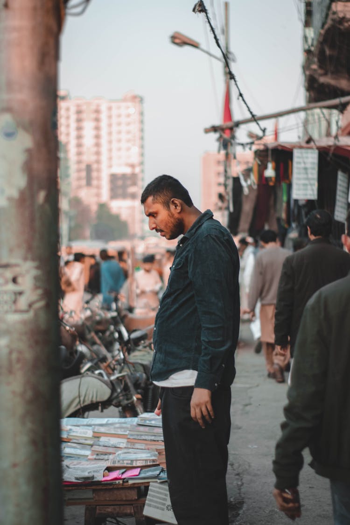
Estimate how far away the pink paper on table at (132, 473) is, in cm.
393.8
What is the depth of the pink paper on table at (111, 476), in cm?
389.5
